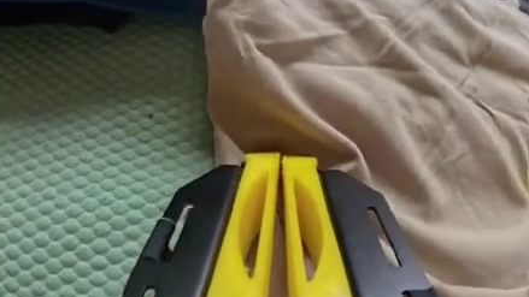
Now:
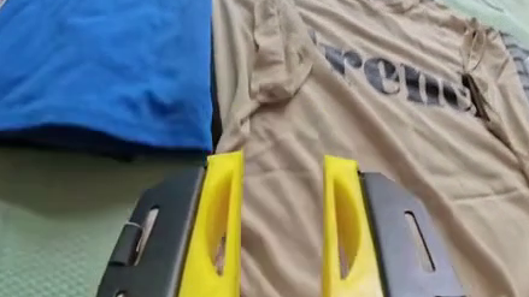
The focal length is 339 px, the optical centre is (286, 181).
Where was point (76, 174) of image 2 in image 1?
[34, 53]
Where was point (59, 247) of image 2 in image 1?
out of view
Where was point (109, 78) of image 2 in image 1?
out of view
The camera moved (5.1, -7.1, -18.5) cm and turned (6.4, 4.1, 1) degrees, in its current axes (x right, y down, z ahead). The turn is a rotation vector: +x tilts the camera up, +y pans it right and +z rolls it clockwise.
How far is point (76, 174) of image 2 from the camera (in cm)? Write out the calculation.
Match in image 1: (34, 53)
Lens distortion: too large to triangulate
Depth ≈ 41.1 cm
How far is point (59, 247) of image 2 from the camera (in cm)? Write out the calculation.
Match in image 1: out of view, so can't triangulate
Depth ≈ 36.6 cm
